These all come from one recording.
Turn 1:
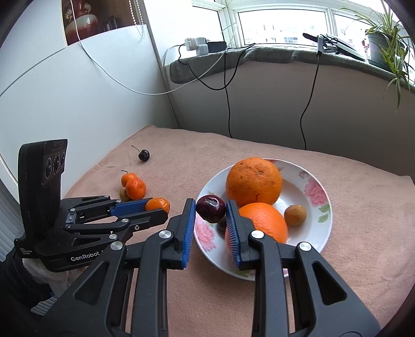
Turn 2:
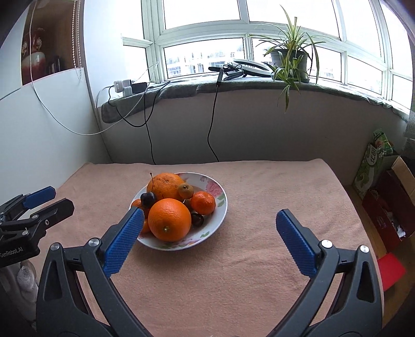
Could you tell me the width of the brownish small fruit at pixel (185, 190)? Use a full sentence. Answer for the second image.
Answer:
For the brownish small fruit at pixel (185, 190), the width is 2.6 centimeters.
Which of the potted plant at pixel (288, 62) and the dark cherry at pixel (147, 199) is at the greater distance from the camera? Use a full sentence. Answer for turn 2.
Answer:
As for the potted plant at pixel (288, 62) and the dark cherry at pixel (147, 199), the farther away is the potted plant.
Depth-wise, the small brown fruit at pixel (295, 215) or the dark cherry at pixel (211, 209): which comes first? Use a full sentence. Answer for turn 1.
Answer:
Between the small brown fruit at pixel (295, 215) and the dark cherry at pixel (211, 209), the one closer to the camera is the dark cherry.
